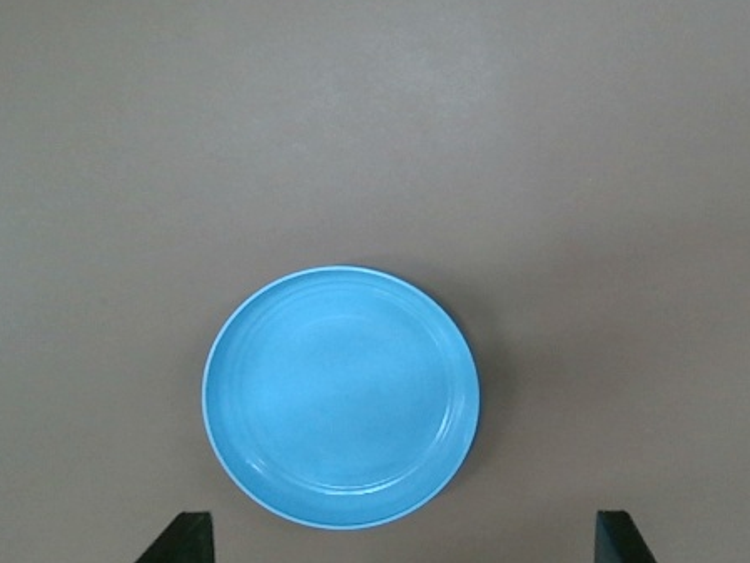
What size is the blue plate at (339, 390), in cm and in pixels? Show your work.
Real size ≈ 19.8 cm
Edge pixels: (202, 398), (478, 398)
Apparent size = 478 − 202 = 276 px
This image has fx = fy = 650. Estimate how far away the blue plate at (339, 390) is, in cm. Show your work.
Depth = focal length × real size / apparent size = 650 × 19.8 / 276 = 46.6 cm
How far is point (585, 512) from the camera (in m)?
0.51
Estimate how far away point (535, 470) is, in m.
0.51
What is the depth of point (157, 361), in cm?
47.8
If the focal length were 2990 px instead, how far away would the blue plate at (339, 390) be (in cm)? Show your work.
Depth = focal length × real size / apparent size = 2990 × 19.8 / 276 = 214.5 cm
